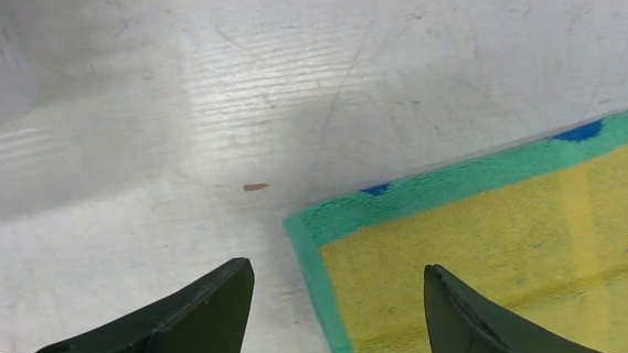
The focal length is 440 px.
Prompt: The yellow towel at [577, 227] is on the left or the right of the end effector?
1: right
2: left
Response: 1

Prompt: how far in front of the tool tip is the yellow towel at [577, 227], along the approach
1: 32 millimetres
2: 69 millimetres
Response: 2

